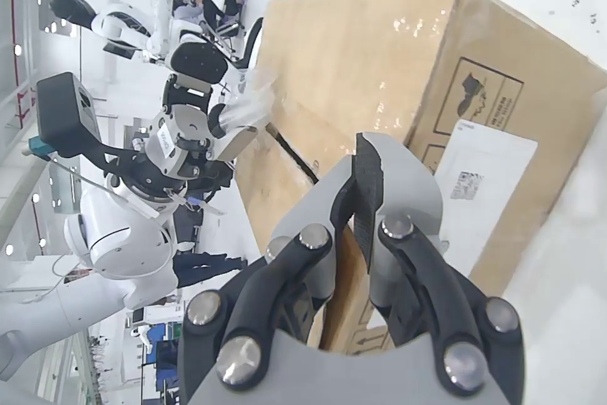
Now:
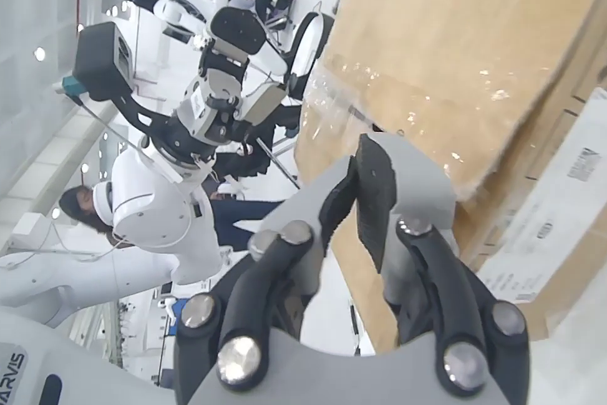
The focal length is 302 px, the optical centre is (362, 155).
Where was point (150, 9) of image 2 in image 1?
[87, 25]
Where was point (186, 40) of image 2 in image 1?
[129, 55]
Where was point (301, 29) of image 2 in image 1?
[252, 34]
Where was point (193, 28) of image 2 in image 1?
[135, 42]
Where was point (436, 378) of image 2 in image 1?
on the gripper
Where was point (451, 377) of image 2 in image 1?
on the gripper
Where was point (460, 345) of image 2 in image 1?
on the gripper
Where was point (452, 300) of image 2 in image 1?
on the gripper
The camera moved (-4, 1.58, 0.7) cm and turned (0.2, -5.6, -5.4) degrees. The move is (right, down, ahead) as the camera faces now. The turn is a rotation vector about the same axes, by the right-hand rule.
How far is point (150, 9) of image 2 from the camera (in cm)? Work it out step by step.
In image 1: (87, 25)
Lens distortion: too large to triangulate
Estimated depth ~ 183.4 cm
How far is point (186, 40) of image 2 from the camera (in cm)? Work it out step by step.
In image 1: (129, 55)
Lens distortion: too large to triangulate
Estimated depth ~ 193.6 cm
